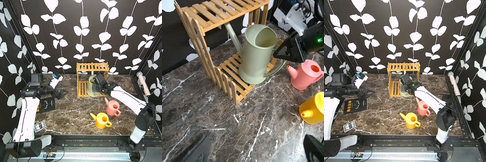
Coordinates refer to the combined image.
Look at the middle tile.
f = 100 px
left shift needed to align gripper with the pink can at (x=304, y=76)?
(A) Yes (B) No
(B)
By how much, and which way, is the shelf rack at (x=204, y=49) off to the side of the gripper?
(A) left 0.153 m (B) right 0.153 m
(A)
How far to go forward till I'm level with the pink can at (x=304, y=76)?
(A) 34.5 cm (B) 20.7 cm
(A)
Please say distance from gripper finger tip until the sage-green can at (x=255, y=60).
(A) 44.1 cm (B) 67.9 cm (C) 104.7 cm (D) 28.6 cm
(D)
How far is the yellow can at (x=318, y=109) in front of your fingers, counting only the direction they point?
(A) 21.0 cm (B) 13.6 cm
(A)
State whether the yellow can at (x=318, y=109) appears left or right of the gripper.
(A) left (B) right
(B)
